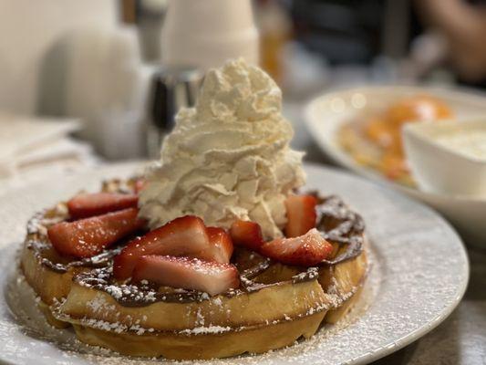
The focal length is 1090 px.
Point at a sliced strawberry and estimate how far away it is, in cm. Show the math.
Pixel: (187, 274)
Edges: (135, 267), (239, 279)
Size in pixels = sqrt((239 - 135)^2 + (279 - 267)^2) = 105 px
True size ≈ 4.8 cm
Distance = focal length * true size / size in pixels = 1090 * 4.8 / 105 = 49.8 cm
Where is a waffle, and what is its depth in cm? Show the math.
Pixel: (230, 311)
Edges: (57, 319), (364, 273)
Size in pixels = sqrt((364 - 57)^2 + (319 - 273)^2) = 310 px
True size ≈ 14.1 cm
Distance = focal length * true size / size in pixels = 1090 * 14.1 / 310 = 49.6 cm
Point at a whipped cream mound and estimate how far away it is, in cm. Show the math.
Pixel: (227, 156)
Edges: (154, 227), (271, 79)
Size in pixels = sqrt((271 - 154)^2 + (227 - 79)^2) = 189 px
True size ≈ 9.7 cm
Distance = focal length * true size / size in pixels = 1090 * 9.7 / 189 = 55.9 cm
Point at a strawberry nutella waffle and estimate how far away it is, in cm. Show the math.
Pixel: (202, 238)
Edges: (41, 298), (336, 197)
Size in pixels = sqrt((336 - 41)^2 + (298 - 197)^2) = 312 px
True size ≈ 15.4 cm
Distance = focal length * true size / size in pixels = 1090 * 15.4 / 312 = 53.8 cm
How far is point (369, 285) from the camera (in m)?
0.569
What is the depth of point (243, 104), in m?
0.566
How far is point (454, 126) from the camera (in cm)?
72.9
